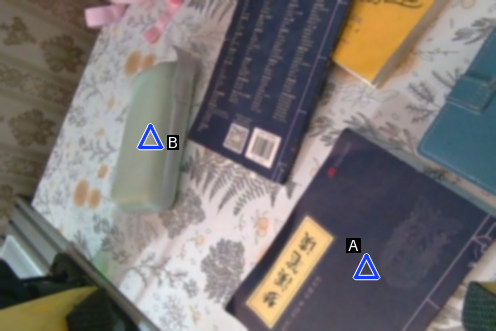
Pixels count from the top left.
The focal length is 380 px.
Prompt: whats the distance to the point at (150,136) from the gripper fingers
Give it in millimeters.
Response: ~341 millimeters

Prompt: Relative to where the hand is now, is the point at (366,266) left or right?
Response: right

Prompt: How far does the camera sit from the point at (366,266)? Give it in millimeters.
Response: ~269 millimeters

